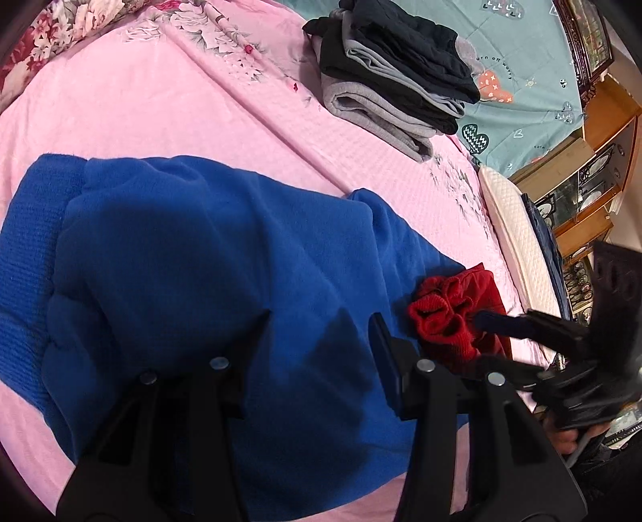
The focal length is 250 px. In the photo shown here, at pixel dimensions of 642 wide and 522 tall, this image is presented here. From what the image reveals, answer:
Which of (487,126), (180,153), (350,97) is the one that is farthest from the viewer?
(487,126)

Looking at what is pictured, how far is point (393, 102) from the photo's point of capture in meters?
0.278

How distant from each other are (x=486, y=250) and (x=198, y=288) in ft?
1.850

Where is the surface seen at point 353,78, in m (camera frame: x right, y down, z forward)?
(0.038, -0.208, 0.235)

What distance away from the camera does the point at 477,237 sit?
0.451m

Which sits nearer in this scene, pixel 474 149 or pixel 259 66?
pixel 259 66

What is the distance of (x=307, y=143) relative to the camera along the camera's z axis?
0.220m

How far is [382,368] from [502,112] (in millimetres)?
917

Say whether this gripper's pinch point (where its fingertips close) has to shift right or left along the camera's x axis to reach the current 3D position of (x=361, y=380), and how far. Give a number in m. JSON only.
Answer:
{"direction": "right", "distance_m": 0.022}

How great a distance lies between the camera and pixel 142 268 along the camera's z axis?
0.079 meters

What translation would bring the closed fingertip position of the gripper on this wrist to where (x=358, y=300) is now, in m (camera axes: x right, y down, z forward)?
(0.023, -0.007, 0.017)

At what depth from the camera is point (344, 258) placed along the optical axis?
14.9cm

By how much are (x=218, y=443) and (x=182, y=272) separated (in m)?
0.068

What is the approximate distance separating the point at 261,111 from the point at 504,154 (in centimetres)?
99.3

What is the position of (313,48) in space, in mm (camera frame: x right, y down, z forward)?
(-13, -352, 310)

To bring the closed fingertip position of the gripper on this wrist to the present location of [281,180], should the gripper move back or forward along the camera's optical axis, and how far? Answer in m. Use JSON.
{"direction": "forward", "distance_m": 0.051}

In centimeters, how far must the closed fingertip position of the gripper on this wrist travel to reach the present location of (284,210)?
6.2

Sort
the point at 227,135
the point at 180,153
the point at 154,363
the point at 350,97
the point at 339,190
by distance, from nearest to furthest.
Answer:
1. the point at 154,363
2. the point at 180,153
3. the point at 227,135
4. the point at 339,190
5. the point at 350,97

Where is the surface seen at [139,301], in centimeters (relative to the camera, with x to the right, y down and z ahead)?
(-7.2, 1.8, 7.7)

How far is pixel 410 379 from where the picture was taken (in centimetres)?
7.3

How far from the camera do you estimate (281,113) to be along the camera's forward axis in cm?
21.9

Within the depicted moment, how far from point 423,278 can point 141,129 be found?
0.870ft

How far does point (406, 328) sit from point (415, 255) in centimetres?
7.6

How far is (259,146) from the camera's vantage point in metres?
0.183

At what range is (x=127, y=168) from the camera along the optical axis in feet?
0.269

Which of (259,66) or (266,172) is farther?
(259,66)
